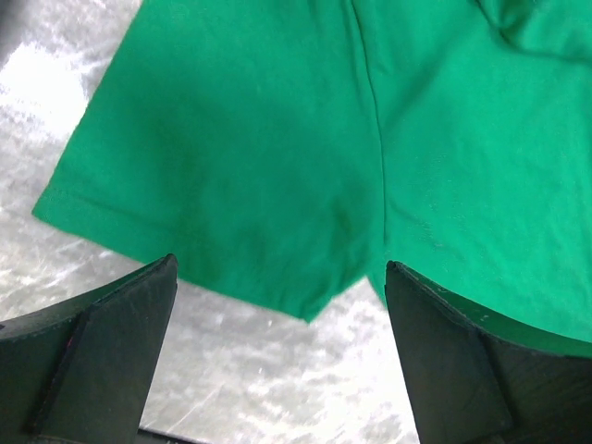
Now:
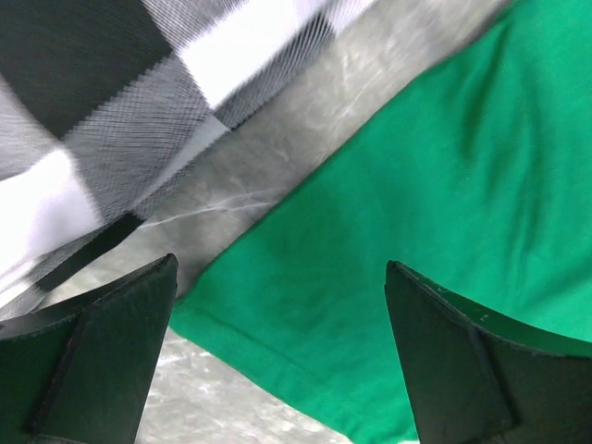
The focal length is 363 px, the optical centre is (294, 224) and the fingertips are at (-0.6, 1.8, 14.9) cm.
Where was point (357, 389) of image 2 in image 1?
[269, 256]
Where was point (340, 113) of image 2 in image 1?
out of view
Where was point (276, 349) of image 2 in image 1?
[171, 227]
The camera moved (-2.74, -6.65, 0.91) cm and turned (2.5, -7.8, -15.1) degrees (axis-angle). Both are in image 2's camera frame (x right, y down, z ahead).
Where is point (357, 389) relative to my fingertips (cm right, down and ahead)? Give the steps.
Match in image 1: (269, 256)
Lens distortion: small
Corrected for the turn = (269, 256) rotated by (-2.5, 7.8, 15.1) degrees = (308, 271)
Shift in y = 271 - 389 = -118 px
Pixels from centre = 271 - 224 = 47 px
Depth = (focal length · move down - pixels from centre · move ahead) / shift = (363 · (-6.65) - 47 · 0.91) / (-118) = (-2413.95 - 42.77) / (-118) = -2456.72 / (-118) = 20.8 cm
Right of the camera = (x - centre x) · depth / focal length = (357 - 294) · 20.8 / 363 = 3.6 cm
Down from the camera = (y - centre y) · depth / focal length = (389 - 224) · 20.8 / 363 = 9.5 cm
From the fingertips = (right, down, depth) - fingertips = (3.6, 9.5, 20.8) - (-0.6, 1.8, 14.9) = (4.2, 7.7, 5.9) cm
Between the fingers? no
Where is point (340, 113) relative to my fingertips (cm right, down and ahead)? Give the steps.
Match in image 1: out of view, so can't triangulate
Depth ≈ 13.3 cm
Right of the camera = (x - centre x) · depth / focal length = (340 - 294) · 13.3 / 363 = 1.7 cm
Down from the camera = (y - centre y) · depth / focal length = (113 - 224) · 13.3 / 363 = -4.1 cm
From the fingertips = (right, down, depth) - fingertips = (1.7, -4.1, 13.3) - (-0.6, 1.8, 14.9) = (2.3, -5.9, -1.6) cm
Between the fingers? no
